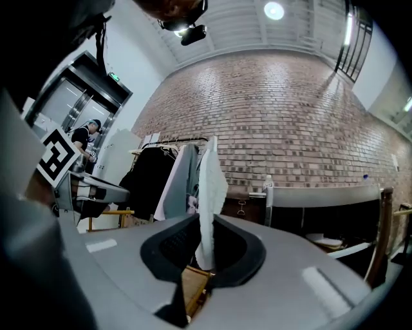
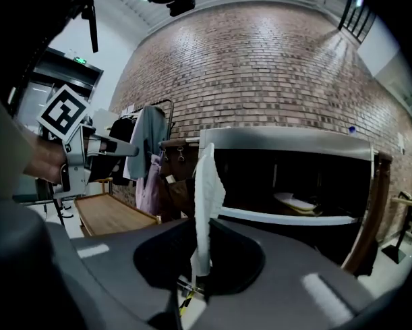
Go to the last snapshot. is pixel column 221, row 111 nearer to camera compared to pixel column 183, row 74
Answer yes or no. yes
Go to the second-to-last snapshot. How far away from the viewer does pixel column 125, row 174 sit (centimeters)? 142.0
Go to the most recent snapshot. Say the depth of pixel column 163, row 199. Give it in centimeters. 49.7
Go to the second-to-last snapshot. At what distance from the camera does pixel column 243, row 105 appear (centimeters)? 113.7
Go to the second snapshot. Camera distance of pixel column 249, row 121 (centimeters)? 76.7
